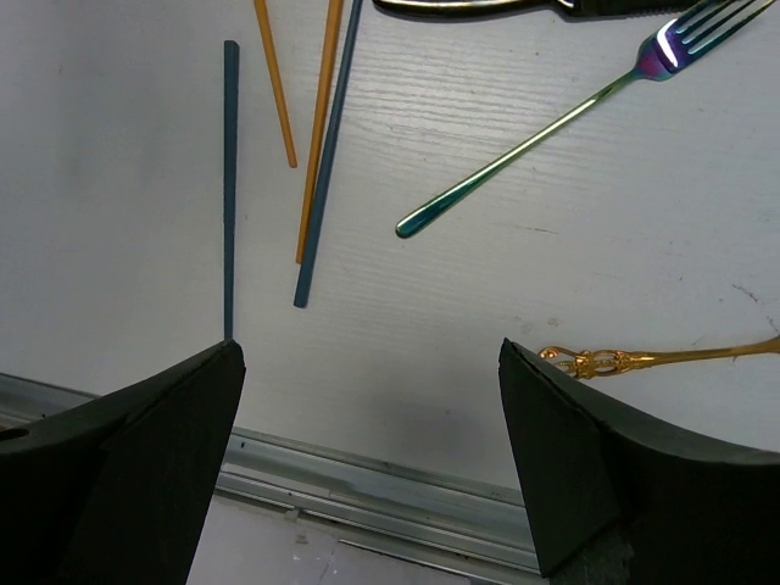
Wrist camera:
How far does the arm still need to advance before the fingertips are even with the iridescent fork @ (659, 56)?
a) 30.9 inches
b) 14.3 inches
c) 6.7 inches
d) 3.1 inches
c) 6.7 inches
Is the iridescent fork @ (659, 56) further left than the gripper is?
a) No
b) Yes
a) No
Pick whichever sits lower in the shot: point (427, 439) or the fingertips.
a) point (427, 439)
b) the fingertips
a) point (427, 439)
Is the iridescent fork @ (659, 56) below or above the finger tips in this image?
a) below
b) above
b) above
